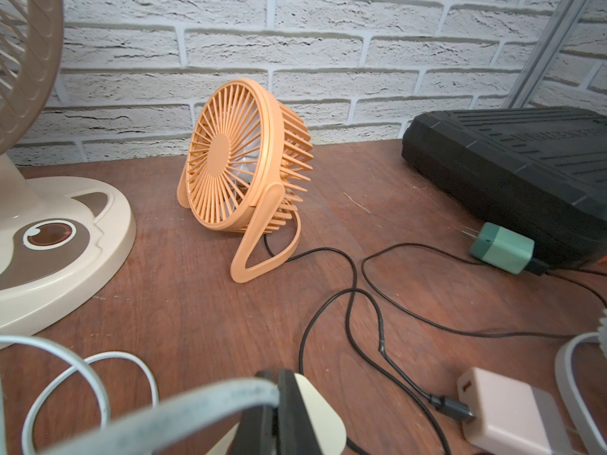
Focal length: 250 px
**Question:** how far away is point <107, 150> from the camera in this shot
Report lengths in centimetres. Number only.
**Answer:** 39.3

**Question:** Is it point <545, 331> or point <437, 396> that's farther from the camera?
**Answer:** point <545, 331>

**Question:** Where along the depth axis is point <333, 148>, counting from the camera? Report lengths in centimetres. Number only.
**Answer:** 46.8

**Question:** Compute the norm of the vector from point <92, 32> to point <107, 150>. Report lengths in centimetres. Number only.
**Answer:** 15.2

